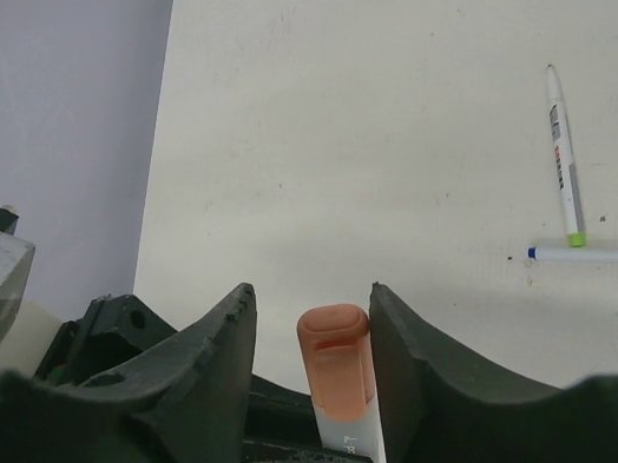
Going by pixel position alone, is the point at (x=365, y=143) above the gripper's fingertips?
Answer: Yes.
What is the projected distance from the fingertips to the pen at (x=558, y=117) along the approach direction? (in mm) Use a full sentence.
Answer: Depth-wise, along the approach, the pen at (x=558, y=117) lies in front of the fingers by 181 millimetres.
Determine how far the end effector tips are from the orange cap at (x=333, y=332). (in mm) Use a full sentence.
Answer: From the end effector fingertips to the orange cap at (x=333, y=332) it is 14 millimetres.
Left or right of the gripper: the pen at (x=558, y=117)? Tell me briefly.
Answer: Measured against the claw, the pen at (x=558, y=117) lies right.
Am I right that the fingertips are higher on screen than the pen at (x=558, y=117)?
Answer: No.
